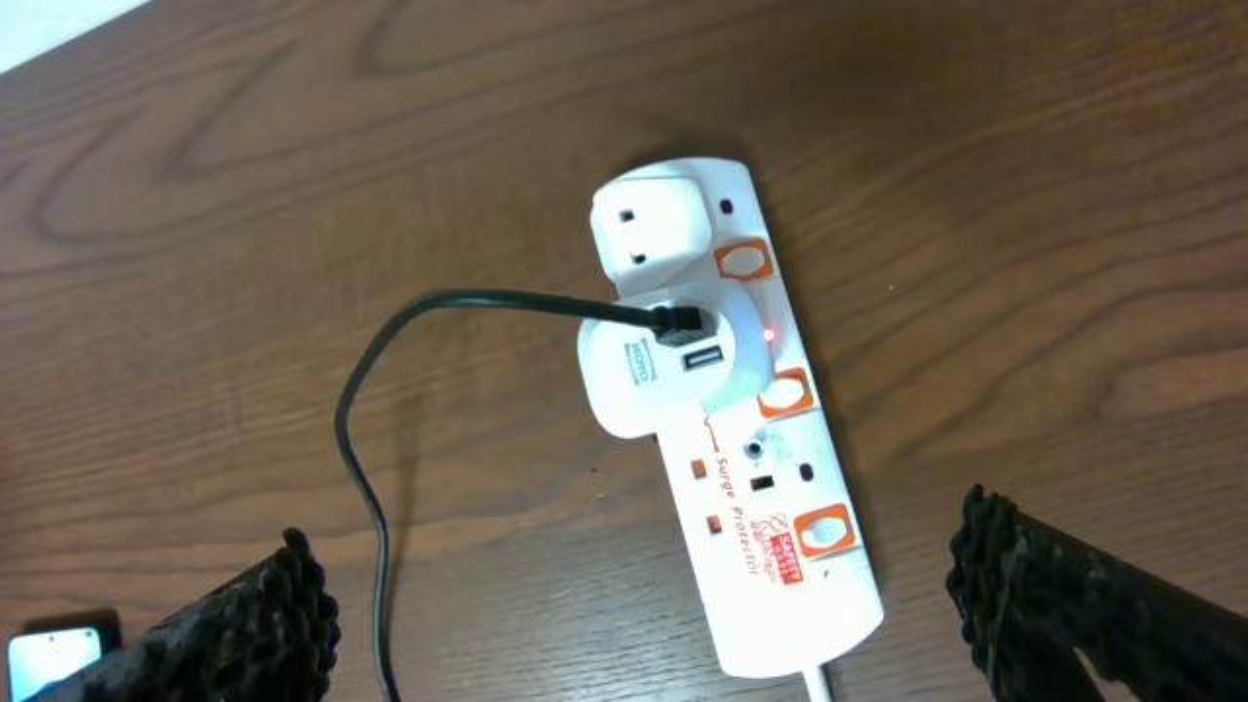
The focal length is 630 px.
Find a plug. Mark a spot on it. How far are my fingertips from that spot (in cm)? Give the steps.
Where the fingertips would meet: pixel (616, 580), depth ≈ 9.5 cm
Plug: pixel (656, 381), depth ≈ 22.8 cm
Forward = object depth - fingertip depth = 22.8 - 9.5 = 13.3 cm
Right of the fingertips ≈ 1.4 cm
Down from the fingertips ≈ -2.3 cm
Total distance = √(forward² + right² + down²) = √(13.3² + 1.4² + (-2.3)²) = 13.6 cm
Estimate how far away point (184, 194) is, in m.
0.362
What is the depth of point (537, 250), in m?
0.308
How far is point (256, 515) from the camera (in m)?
0.335
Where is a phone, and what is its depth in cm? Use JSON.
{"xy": [49, 654], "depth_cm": 35.3}
